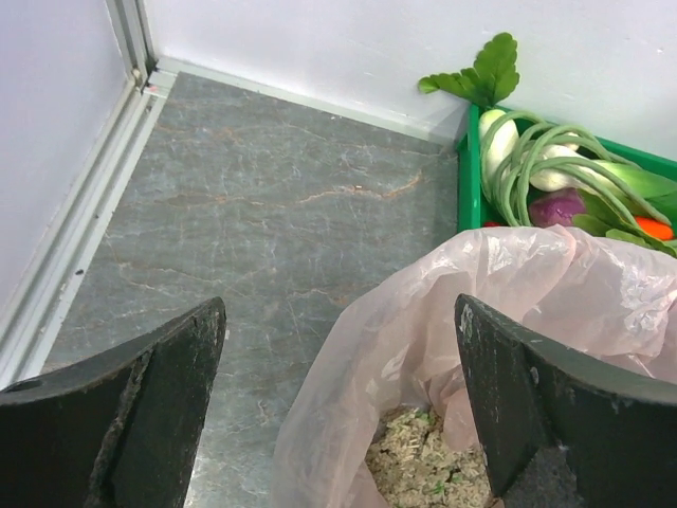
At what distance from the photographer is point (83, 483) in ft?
0.228

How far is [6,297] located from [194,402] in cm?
40.9

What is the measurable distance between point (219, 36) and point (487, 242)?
0.487m

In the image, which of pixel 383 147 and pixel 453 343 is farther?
pixel 383 147

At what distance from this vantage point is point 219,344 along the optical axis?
5.74 inches

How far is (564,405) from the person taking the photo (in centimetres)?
7.7

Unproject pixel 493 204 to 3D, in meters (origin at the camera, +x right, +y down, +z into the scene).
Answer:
(0.189, -0.064, 0.527)

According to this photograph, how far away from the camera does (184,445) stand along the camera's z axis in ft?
0.367

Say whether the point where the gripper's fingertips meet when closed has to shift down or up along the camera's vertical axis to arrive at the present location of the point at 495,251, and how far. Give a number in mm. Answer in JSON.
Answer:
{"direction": "up", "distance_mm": 21}

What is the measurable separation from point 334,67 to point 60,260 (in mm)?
397

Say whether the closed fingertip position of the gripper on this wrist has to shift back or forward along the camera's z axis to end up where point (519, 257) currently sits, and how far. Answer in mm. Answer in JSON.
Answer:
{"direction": "forward", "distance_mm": 52}

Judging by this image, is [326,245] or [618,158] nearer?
[326,245]

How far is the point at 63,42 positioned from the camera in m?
0.413

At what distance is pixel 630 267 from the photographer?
204 mm

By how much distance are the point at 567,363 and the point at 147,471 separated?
0.308 ft

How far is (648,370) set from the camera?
0.230 meters

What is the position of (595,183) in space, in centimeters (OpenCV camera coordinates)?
(30.5, -8.7, 50.2)

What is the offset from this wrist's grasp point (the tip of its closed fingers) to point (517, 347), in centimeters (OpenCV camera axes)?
(4.3, 0.2, -5.1)

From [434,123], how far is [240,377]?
0.434 metres

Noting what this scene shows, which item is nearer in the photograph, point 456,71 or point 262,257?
point 262,257

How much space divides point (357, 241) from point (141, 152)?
0.272m

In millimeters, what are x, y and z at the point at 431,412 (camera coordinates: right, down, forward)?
(83, 152, 399)

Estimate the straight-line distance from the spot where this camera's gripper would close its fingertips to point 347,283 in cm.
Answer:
32.1

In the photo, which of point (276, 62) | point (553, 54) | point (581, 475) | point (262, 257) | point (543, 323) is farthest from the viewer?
point (276, 62)

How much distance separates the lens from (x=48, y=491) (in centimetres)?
6.4

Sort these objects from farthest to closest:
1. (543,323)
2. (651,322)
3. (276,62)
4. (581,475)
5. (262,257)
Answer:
(276,62) → (262,257) → (543,323) → (651,322) → (581,475)

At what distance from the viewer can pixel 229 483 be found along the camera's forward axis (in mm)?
363
